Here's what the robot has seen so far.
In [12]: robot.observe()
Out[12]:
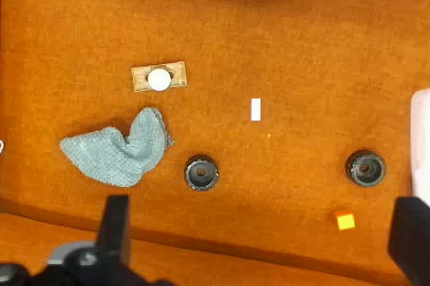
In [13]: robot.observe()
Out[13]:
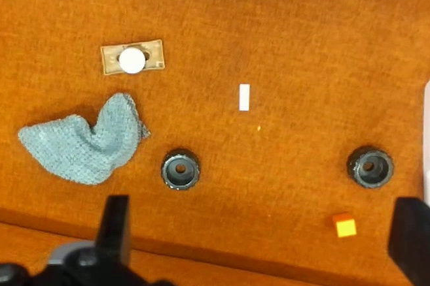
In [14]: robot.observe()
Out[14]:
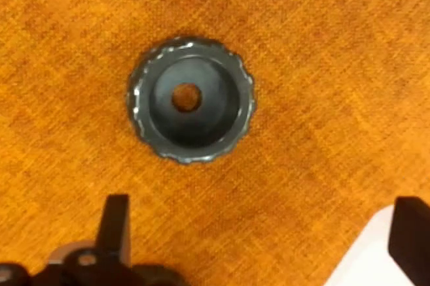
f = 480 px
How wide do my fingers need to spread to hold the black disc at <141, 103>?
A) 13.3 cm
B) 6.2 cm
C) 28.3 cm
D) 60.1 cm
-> B)
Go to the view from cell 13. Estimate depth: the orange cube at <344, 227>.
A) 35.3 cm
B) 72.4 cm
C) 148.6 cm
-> B)
